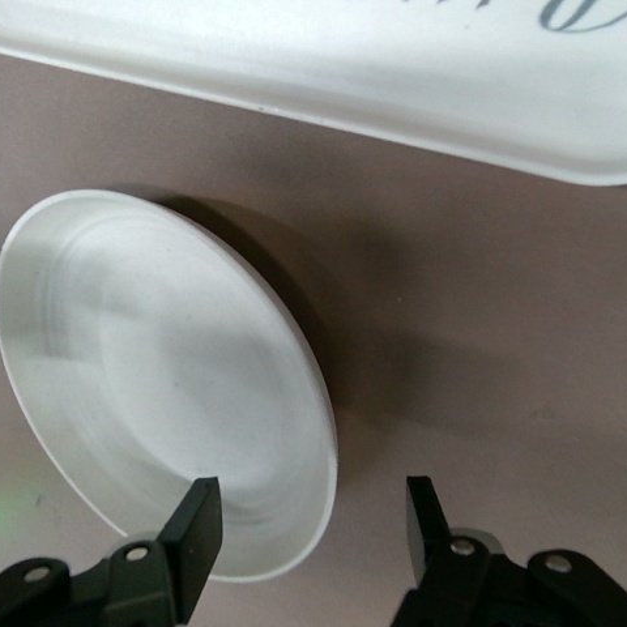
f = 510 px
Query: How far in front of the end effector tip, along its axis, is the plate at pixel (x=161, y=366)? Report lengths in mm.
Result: 89mm
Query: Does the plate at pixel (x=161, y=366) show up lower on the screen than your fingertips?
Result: no
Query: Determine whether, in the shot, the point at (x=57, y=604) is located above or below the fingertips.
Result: below
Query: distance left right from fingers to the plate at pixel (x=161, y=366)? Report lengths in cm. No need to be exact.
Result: left: 8cm
